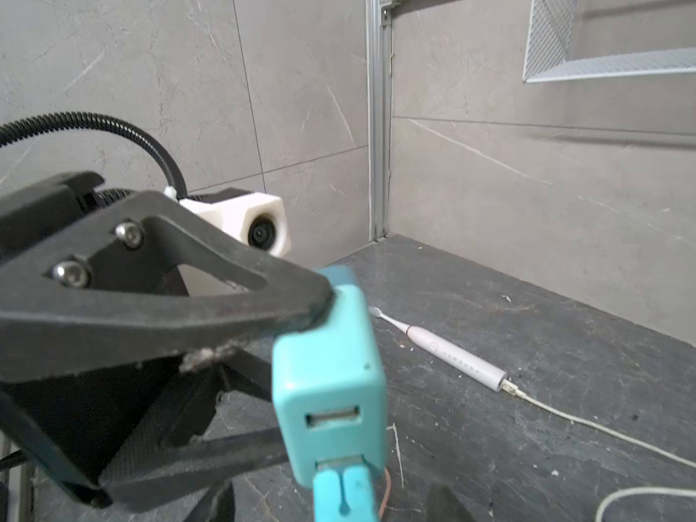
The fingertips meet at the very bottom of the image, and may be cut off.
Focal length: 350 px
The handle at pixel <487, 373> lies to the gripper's right.
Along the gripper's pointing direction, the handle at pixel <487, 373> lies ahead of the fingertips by 10 inches.
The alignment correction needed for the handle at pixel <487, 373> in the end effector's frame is 7 inches right and 6 inches down.
